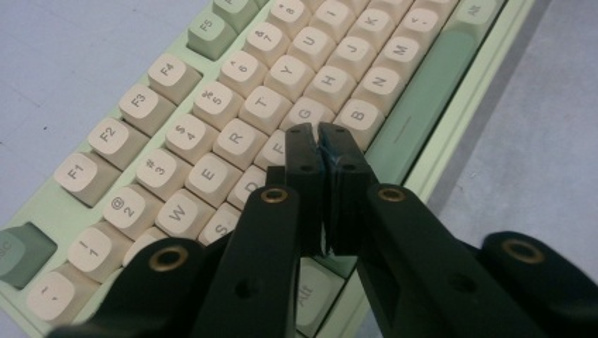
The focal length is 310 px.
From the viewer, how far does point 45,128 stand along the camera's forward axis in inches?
7.29

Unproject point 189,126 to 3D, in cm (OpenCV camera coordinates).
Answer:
(-4.6, -1.8, 12.7)

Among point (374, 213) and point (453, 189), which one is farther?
point (453, 189)

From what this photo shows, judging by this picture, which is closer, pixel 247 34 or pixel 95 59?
pixel 247 34

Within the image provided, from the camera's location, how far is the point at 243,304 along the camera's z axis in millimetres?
49

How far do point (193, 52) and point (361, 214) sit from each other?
119 mm

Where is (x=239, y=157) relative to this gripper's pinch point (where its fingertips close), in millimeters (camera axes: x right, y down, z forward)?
(-29, 0, 16)

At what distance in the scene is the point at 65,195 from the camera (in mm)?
130

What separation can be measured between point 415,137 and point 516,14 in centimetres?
8.6

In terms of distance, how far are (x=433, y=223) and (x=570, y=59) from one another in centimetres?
15.1

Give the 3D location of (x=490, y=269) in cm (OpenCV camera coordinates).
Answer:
(3.9, 2.0, 6.2)

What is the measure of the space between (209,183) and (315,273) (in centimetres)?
5.3

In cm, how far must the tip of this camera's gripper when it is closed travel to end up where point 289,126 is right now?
2.4

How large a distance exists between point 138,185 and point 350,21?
120 millimetres

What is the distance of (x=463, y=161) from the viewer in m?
0.140

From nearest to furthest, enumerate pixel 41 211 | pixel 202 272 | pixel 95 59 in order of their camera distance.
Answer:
pixel 202 272
pixel 41 211
pixel 95 59

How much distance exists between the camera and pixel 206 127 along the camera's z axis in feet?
0.418

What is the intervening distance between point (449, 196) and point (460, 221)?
0.012 metres

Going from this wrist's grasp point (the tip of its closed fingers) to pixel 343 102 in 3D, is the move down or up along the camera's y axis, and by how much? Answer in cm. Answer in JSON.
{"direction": "up", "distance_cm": 2.4}

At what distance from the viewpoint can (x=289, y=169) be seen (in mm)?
83

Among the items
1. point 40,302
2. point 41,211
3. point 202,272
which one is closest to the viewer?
point 202,272

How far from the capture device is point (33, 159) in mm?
177

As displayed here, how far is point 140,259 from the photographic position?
0.061m

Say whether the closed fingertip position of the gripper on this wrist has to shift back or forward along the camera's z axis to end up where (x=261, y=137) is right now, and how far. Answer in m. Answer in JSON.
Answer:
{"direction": "forward", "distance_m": 0.020}

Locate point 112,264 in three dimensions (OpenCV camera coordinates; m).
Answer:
(-0.070, 0.035, 0.114)

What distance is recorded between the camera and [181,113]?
13.7 cm

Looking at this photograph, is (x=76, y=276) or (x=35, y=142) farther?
(x=35, y=142)
